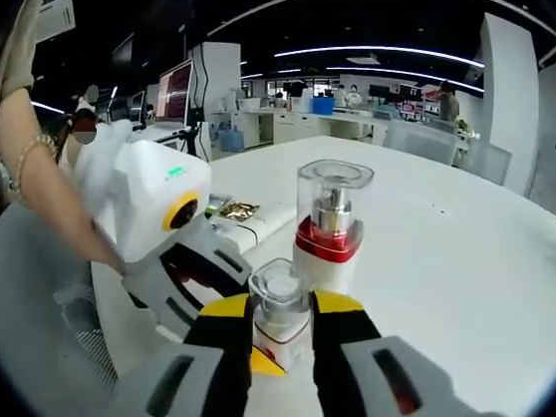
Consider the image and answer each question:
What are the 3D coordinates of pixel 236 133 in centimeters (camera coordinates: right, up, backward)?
(-73.1, 131.5, -346.4)

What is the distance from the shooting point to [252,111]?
3.32 meters

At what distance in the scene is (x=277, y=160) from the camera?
27.63 inches

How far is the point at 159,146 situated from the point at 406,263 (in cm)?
31.9

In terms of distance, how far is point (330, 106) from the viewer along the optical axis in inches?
104.79

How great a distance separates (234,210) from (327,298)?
12.77 inches

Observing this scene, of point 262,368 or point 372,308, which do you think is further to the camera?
point 372,308

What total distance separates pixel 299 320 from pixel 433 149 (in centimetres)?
116.8

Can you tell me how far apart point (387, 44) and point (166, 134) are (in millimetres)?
4925

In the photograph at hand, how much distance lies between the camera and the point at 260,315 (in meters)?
0.11

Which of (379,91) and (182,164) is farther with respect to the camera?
(379,91)

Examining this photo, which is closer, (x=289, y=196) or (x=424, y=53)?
(x=289, y=196)

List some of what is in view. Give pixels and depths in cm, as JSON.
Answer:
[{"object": "white tube", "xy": [264, 223], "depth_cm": 31.8}, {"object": "taller pump bottle", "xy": [329, 226], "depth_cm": 11.4}, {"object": "shiny sachet", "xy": [232, 210], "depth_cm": 40.0}]

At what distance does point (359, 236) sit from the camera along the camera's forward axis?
0.12m

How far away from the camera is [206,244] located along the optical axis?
6.22 inches

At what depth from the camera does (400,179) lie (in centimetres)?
54.6

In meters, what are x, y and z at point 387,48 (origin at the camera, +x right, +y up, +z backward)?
(2.368, 3.466, -3.091)

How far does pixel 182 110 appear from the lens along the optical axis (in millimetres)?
582
